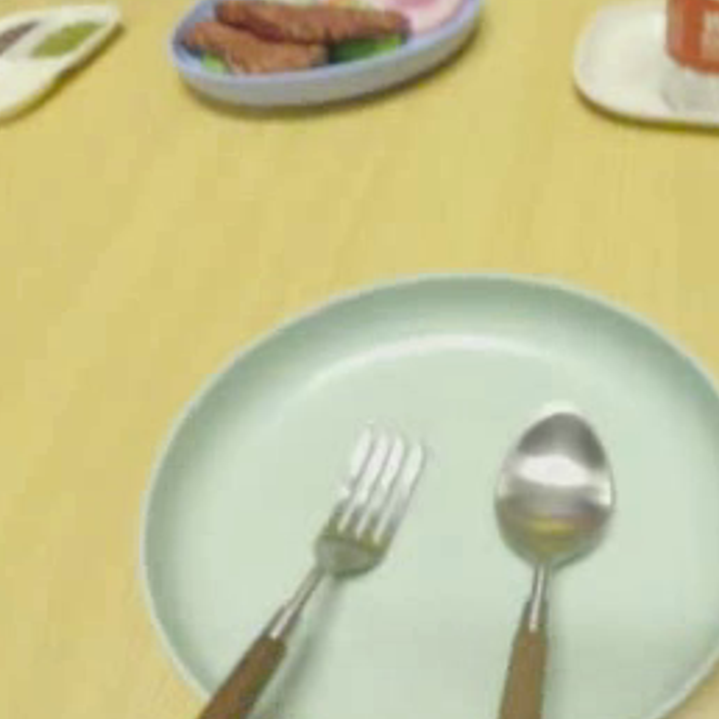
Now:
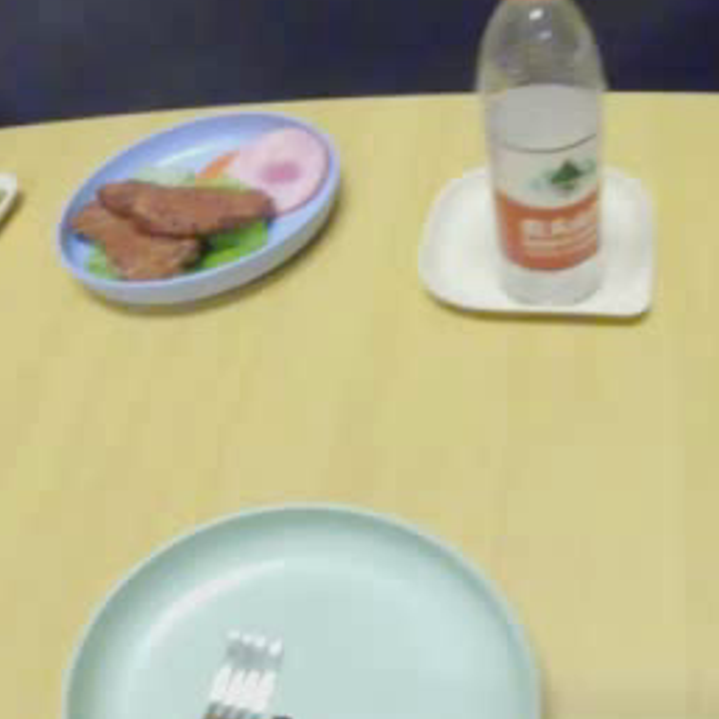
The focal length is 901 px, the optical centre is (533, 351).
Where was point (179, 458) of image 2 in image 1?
[301, 250]
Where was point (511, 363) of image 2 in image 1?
[677, 170]
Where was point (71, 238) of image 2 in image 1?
[183, 48]
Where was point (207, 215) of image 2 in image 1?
[340, 24]
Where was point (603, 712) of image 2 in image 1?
out of view
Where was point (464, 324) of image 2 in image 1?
[623, 133]
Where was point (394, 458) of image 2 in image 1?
[557, 253]
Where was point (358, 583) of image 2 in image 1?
[521, 373]
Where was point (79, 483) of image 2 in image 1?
[177, 276]
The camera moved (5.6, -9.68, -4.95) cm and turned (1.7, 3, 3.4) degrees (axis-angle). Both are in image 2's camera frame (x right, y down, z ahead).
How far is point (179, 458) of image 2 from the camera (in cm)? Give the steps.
Same point in image 1: (301, 250)
Lens distortion: too large to triangulate
Estimated depth ~ 43.7 cm
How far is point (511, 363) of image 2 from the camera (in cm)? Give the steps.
Same point in image 1: (677, 170)
Lens distortion: too large to triangulate
Estimated depth ~ 48.1 cm
